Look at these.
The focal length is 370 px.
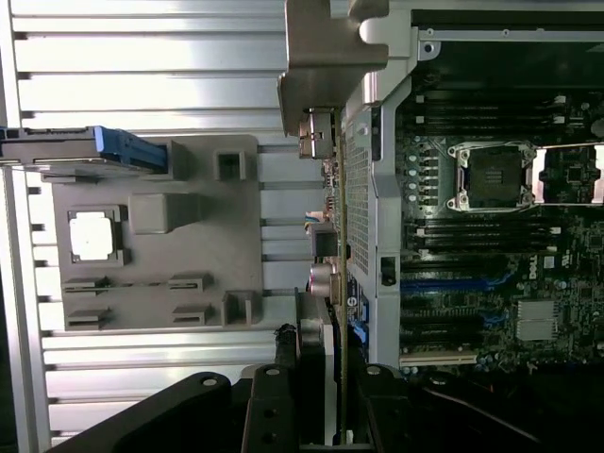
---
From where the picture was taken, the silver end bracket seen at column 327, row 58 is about 9.8 centimetres away.
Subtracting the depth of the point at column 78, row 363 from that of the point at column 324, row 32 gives -32.1 centimetres.
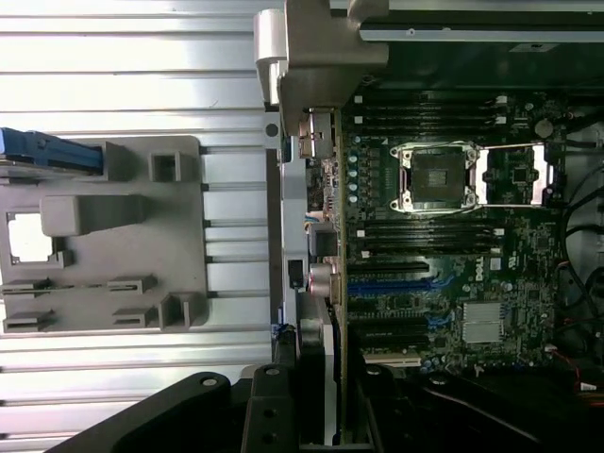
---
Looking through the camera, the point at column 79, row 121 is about 39.3 centimetres away.
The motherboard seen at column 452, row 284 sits 40.5 centimetres from the camera.
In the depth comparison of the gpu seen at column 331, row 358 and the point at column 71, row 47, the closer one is the gpu seen at column 331, row 358.
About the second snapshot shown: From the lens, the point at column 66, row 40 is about 38.5 centimetres away.
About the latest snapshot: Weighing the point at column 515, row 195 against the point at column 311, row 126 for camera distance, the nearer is the point at column 311, row 126.
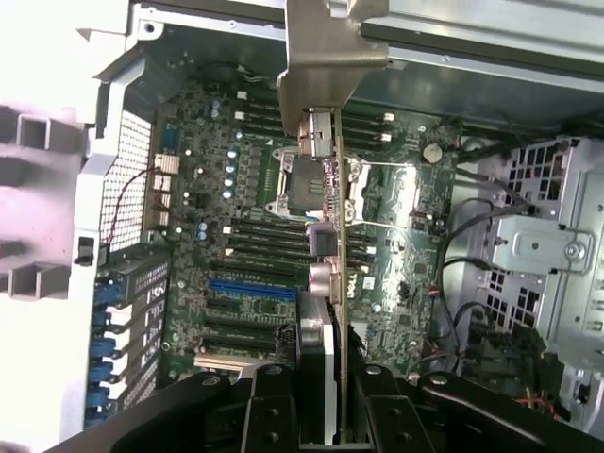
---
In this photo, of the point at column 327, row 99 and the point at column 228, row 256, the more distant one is the point at column 228, row 256.
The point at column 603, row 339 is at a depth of 32.8 centimetres.
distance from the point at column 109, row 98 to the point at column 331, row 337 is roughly 22.1 centimetres
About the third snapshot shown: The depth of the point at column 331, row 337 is 11.9 centimetres.
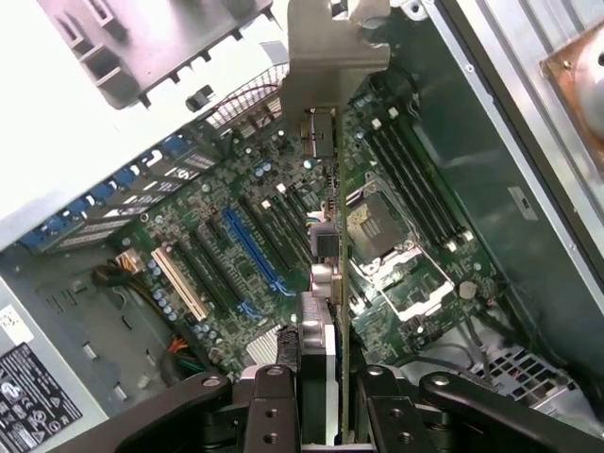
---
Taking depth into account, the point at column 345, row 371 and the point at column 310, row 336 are 1.7 centimetres apart.
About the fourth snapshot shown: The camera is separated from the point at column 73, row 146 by 39.3 centimetres.
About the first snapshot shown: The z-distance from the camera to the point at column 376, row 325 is 25.3 centimetres.
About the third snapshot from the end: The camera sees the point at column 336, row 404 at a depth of 11.7 centimetres.
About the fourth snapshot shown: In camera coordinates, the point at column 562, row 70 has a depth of 39.8 centimetres.
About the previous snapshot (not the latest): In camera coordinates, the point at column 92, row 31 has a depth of 23.0 centimetres.
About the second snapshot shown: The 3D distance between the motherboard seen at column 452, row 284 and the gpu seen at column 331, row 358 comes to 32.8 centimetres.
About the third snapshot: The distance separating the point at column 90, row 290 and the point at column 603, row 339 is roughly 42.0 centimetres.
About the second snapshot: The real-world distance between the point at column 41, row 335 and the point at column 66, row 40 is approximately 32.2 centimetres.
